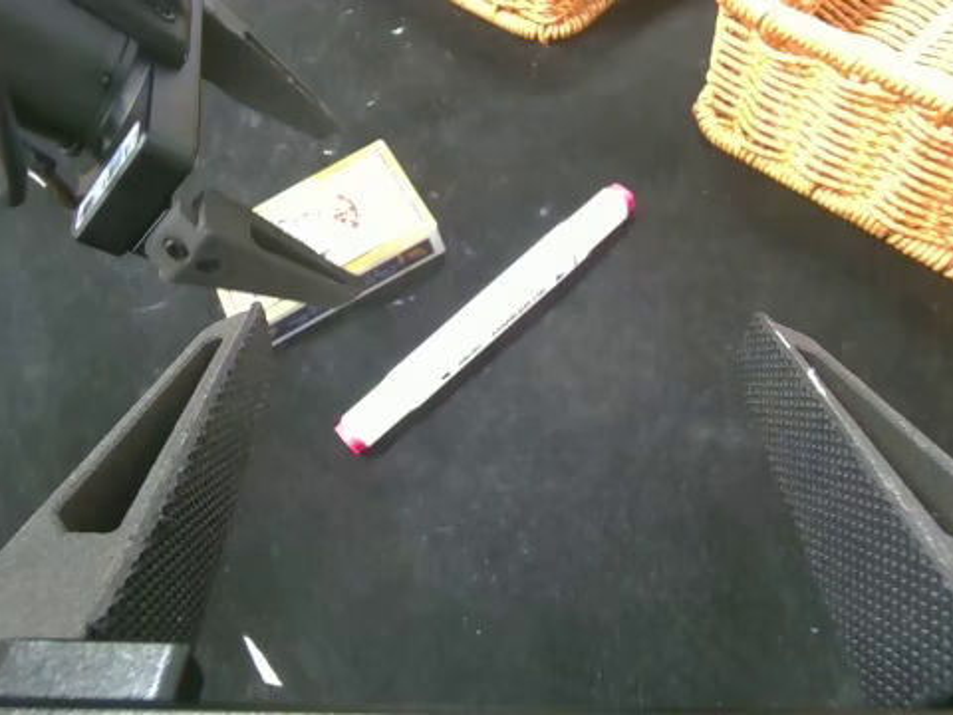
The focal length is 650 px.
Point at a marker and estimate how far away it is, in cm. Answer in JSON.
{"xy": [550, 259], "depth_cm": 25.4}
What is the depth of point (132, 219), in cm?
18.3
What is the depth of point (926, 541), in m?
0.070
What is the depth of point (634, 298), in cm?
25.2
